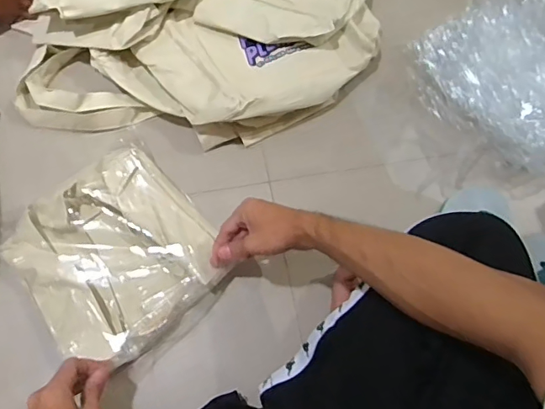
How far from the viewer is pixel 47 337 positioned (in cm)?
64.2

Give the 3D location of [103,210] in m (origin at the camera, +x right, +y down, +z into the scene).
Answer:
(-0.239, 0.009, 0.681)

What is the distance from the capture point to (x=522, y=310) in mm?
367

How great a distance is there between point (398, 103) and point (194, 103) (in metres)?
0.33

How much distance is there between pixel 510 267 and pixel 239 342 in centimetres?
34.8

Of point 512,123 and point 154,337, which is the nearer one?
point 154,337

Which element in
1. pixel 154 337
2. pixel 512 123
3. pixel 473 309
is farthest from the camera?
pixel 512 123

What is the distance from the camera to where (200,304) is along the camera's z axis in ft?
2.17

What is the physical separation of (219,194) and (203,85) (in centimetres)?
16.5

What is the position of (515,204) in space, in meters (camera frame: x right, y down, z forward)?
(0.353, -0.001, 0.717)

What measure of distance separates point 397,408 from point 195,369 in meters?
0.27

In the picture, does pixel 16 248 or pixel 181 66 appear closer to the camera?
pixel 16 248

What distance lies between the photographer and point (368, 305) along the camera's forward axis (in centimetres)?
53.1

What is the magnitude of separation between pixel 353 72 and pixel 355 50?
0.04 meters

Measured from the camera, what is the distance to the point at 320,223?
540 mm

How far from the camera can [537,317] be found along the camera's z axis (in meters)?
0.36

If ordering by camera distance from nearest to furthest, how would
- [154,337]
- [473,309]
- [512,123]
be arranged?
[473,309] → [154,337] → [512,123]

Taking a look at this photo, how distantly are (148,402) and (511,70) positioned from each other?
2.280 ft

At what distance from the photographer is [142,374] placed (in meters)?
0.64

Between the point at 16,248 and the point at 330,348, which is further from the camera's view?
the point at 16,248

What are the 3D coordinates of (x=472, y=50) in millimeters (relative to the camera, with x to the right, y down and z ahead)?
(305, -235, 755)

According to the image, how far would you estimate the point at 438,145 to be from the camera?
78.2cm

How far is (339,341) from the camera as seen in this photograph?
0.55 metres
